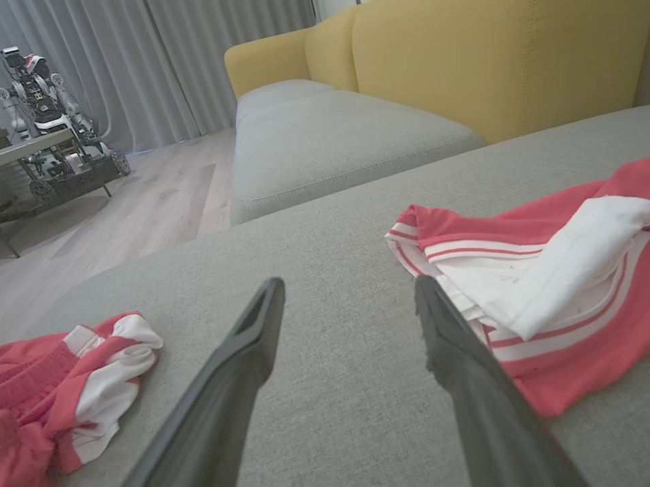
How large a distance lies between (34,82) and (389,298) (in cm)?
293.1

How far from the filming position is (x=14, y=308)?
4.026 feet

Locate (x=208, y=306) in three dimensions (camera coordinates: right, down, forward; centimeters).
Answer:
(-10.4, 5.6, 30.3)

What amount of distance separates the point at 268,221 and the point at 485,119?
1.798ft

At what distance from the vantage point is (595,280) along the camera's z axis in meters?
0.183

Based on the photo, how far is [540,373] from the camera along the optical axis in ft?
0.560

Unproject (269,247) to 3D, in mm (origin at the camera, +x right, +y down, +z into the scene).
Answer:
(-60, 5, 366)

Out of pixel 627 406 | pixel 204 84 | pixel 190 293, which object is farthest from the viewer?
pixel 204 84

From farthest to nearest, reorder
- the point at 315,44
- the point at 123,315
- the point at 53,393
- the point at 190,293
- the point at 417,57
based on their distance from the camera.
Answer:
1. the point at 315,44
2. the point at 417,57
3. the point at 190,293
4. the point at 123,315
5. the point at 53,393

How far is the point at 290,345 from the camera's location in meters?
0.239

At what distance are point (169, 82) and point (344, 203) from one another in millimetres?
3424

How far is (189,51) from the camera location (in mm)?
3054

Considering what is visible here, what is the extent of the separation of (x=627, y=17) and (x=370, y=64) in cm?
86.8

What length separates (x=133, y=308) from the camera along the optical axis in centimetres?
33.9

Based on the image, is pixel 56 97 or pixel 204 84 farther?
pixel 204 84

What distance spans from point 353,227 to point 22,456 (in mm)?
290

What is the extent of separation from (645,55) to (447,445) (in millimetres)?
836

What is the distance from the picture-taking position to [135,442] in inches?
8.29

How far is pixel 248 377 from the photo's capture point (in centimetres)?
7.8

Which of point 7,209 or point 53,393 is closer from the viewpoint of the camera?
point 53,393

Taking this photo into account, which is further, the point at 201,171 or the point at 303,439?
the point at 201,171

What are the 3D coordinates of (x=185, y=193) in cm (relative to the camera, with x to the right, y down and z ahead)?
(-77.6, -27.9, 188.3)

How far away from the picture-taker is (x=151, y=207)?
181.8cm
